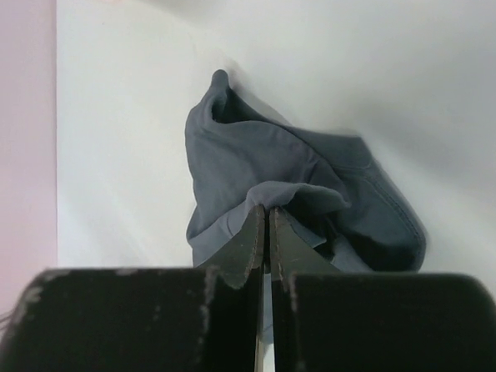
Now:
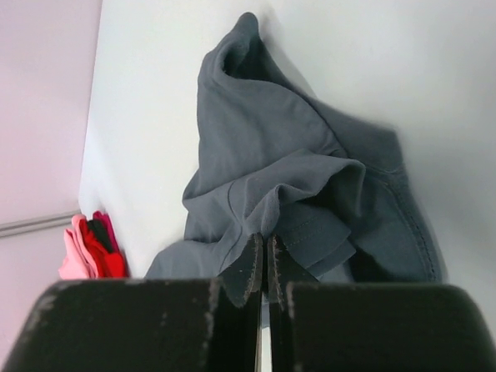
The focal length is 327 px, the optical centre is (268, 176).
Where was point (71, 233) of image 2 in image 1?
hidden
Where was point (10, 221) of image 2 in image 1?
out of view
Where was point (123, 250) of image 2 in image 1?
hidden
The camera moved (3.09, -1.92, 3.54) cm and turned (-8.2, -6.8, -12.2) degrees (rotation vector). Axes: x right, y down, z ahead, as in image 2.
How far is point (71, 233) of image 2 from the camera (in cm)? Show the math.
Same point in image 1: hidden, so can't triangulate
Depth by eye: about 66.2 cm
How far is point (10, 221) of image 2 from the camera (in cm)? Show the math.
Same point in image 1: out of view, so can't triangulate
Depth by eye: about 87.1 cm
